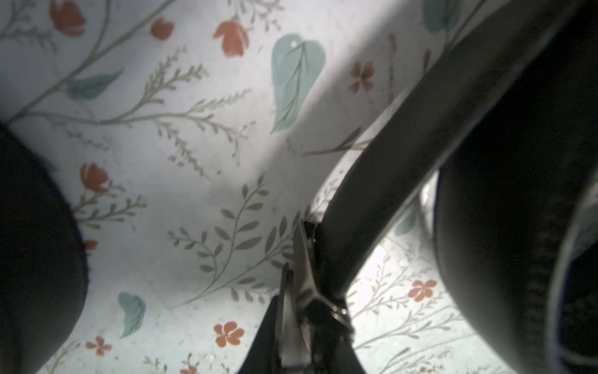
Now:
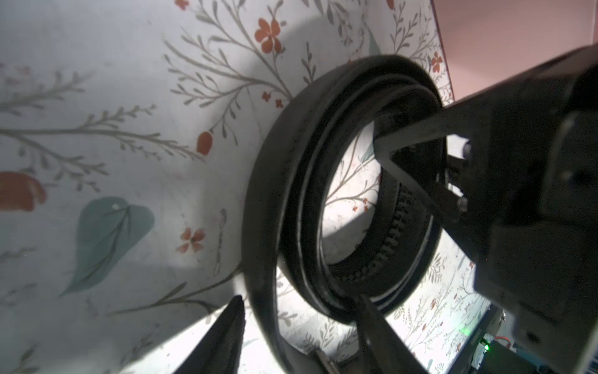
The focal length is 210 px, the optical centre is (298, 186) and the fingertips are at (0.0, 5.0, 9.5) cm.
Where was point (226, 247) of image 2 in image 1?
[398, 84]
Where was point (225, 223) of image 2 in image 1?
[395, 53]
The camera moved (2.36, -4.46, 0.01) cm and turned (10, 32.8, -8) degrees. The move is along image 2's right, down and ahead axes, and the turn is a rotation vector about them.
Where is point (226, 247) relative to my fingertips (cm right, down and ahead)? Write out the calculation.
Match in image 1: (398, 84)
Lens distortion: small, but non-square pixels can throw off triangulation
Depth by eye: about 9.5 cm
Right of the camera: about -3.3 cm
Down from the camera: about 2.6 cm
From the fingertips = (right, down, depth) - fingertips = (-3.3, 2.6, 9.5) - (0.0, 5.0, 9.5) = (-3.3, -2.4, 0.0) cm
Would closing now pinch that exact spot? no
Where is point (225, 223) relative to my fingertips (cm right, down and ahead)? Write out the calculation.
Match in image 1: (395, 53)
Lens distortion: small
With the camera's turn undone = (395, 53) rotated by (-10, -32.8, 8) degrees = (278, 114)
Parallax in y = 114 - 223 = -109 px
Pixels from centre = 114 - 186 = -72 px
Depth = (focal length * move down - pixels from centre * move ahead) / parallax = (210 * (-4.46) - (-72) * 0.01) / (-109) = (-936.6 - (-0.72)) / (-109) = -935.88 / (-109) = 8.6 cm
Right of the camera = (x - centre x) * depth / focal length = (225 - 298) * 8.6 / 210 = -3.0 cm
Down from the camera = (y - centre y) * depth / focal length = (223 - 186) * 8.6 / 210 = 1.5 cm
From the fingertips = (right, down, depth) - fingertips = (-3.0, 1.5, 8.6) - (0.0, 5.0, 9.5) = (-3.0, -3.5, -0.9) cm
Would closing now pinch that exact spot? no
